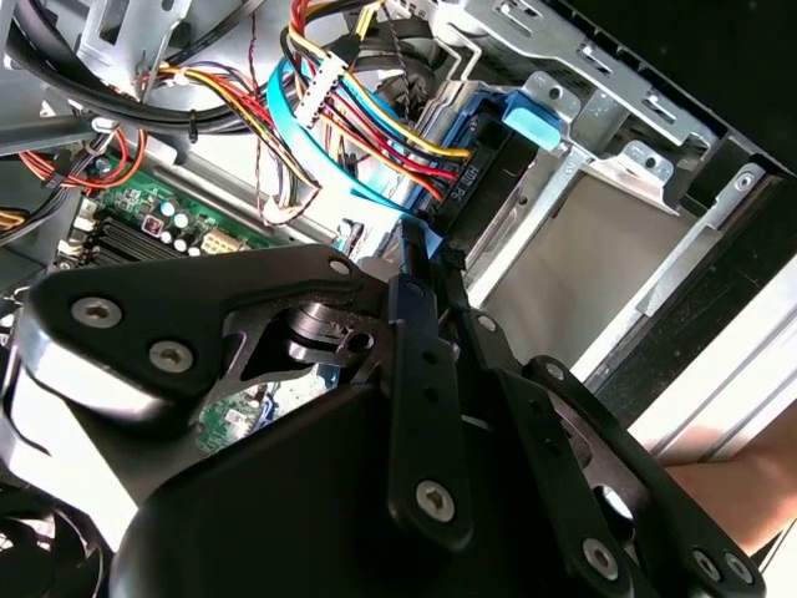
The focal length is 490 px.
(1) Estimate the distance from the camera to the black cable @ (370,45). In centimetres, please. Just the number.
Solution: 21.4
